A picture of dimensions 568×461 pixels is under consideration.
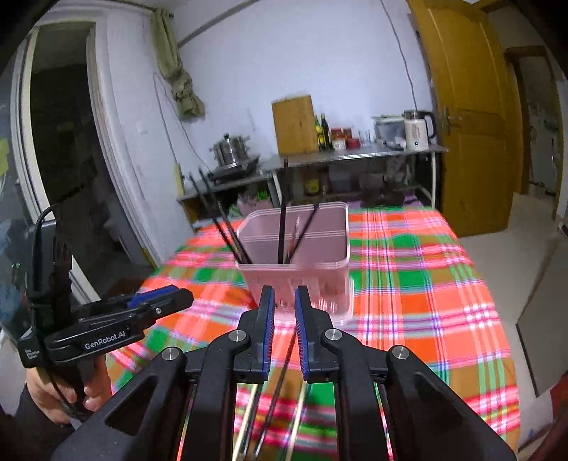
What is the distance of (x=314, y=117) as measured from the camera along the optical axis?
1388 millimetres

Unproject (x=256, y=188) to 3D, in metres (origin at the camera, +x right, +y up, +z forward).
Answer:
(-0.171, 0.323, 1.394)

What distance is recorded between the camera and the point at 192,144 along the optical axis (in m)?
1.65

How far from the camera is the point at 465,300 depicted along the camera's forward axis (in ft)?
0.76

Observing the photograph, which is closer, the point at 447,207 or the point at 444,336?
the point at 444,336

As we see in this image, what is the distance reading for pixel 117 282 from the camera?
5.996 ft

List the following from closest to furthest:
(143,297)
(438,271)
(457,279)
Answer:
1. (143,297)
2. (457,279)
3. (438,271)

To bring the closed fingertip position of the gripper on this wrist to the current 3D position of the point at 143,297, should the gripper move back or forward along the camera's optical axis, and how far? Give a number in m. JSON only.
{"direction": "forward", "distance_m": 0.053}

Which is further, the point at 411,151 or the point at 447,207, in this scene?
the point at 447,207

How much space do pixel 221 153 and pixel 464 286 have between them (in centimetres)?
150.0

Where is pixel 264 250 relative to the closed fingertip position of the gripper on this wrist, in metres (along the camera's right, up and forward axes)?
(-0.027, 0.019, 0.179)

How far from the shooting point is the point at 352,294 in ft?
1.07

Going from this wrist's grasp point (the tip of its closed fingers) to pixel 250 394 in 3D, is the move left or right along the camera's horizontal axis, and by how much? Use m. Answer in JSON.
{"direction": "left", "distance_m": 0.042}

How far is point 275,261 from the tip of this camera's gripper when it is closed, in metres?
0.19

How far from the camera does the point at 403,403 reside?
4.5cm

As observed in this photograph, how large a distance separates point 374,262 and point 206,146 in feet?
5.83

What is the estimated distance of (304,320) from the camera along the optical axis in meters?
0.09

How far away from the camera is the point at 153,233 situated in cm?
128.9

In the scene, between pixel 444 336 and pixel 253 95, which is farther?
pixel 253 95

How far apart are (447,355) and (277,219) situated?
311mm

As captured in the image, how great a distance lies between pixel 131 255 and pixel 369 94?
2622 mm

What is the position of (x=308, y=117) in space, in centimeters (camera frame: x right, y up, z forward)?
(18.6, 86.8, 139.7)

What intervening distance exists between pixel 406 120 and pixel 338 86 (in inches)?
23.67

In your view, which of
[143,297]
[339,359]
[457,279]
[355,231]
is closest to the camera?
[339,359]

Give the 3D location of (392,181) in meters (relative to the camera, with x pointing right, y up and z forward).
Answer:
(0.799, 0.411, 1.417)

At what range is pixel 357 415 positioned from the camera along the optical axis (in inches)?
1.67

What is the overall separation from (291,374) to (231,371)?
0.714ft
